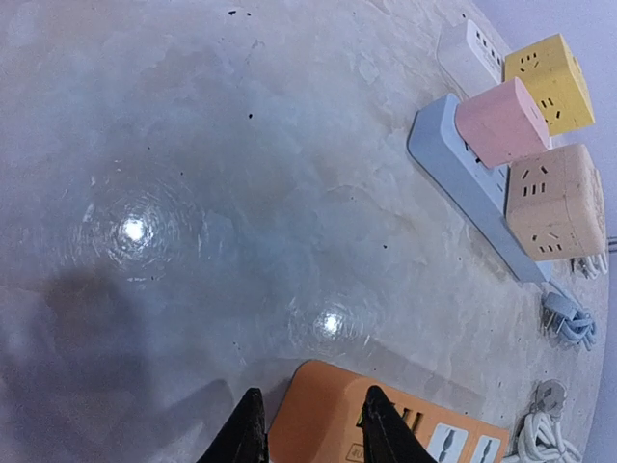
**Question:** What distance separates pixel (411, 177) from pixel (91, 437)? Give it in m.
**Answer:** Approximately 0.196 m

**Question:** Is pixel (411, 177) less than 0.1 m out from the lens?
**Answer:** No

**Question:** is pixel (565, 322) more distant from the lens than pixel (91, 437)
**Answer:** Yes

